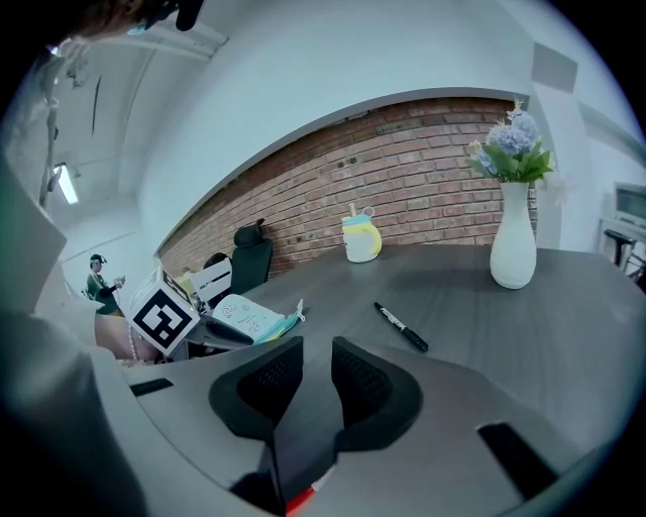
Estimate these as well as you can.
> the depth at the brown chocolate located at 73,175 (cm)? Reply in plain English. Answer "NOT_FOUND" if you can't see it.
NOT_FOUND
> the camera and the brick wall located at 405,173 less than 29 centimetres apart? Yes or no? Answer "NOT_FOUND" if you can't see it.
No
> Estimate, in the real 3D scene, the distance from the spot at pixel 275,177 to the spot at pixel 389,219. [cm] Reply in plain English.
Best guess: 77.0 centimetres.
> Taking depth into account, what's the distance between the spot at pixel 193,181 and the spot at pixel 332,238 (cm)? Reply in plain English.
roughly 138.4 centimetres
